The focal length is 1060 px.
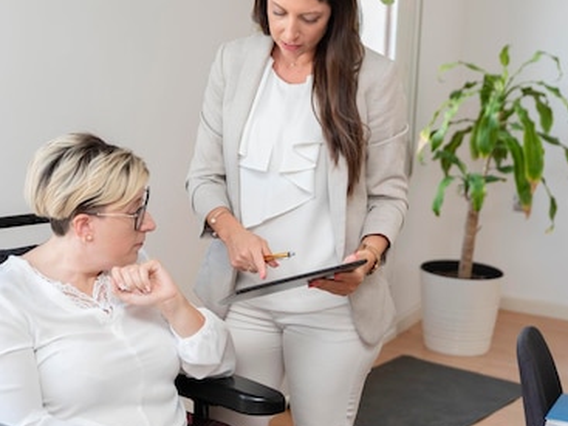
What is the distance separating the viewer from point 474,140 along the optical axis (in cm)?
469

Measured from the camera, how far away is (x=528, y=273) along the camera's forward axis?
5.64 m

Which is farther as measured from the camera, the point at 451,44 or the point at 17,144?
the point at 451,44

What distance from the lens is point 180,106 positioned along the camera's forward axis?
3.04 metres

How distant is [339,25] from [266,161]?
314 mm

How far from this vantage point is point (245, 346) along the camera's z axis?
225 centimetres

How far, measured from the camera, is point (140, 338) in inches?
77.7

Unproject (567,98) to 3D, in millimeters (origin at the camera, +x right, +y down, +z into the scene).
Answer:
(1411, -571, 5414)

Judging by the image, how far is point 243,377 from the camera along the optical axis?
220 cm

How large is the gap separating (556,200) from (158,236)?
10.1ft

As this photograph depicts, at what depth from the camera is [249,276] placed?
2.25 metres

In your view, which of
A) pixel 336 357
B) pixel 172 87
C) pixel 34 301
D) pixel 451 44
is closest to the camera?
pixel 34 301

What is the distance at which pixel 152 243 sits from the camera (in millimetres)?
2952

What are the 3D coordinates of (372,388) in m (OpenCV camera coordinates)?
(0.36, 0.71, 4.30)

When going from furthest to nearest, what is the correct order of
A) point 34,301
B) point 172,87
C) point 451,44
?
point 451,44 > point 172,87 > point 34,301

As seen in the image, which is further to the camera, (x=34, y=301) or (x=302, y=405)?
(x=302, y=405)

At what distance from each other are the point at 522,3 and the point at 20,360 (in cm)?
425

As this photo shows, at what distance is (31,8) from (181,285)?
1035mm

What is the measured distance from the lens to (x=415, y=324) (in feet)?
17.5

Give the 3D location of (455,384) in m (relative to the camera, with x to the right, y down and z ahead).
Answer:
(0.71, 0.71, 4.42)

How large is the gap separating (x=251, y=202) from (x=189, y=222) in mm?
932

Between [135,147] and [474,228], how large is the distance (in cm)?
238

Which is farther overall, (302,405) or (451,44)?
(451,44)
